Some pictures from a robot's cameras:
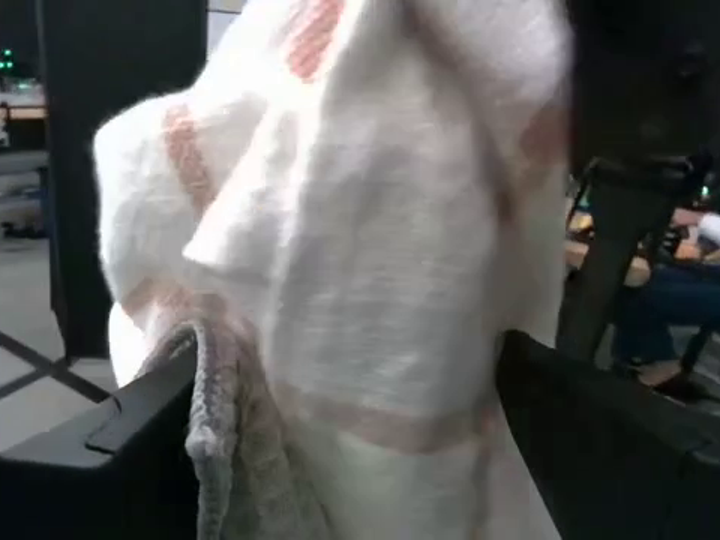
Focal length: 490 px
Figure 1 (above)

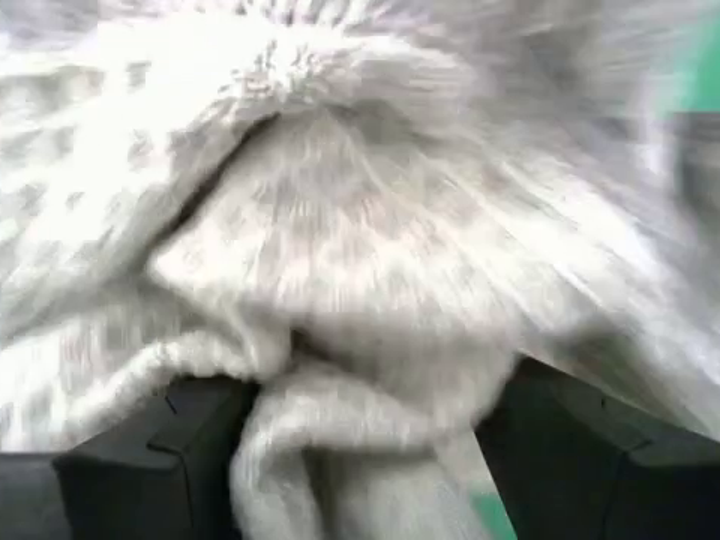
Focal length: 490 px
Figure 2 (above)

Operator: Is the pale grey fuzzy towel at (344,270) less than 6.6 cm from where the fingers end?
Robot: yes
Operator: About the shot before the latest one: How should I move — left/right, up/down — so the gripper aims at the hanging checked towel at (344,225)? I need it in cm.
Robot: 0.5 cm left and 3.3 cm up in the gripper's frame.
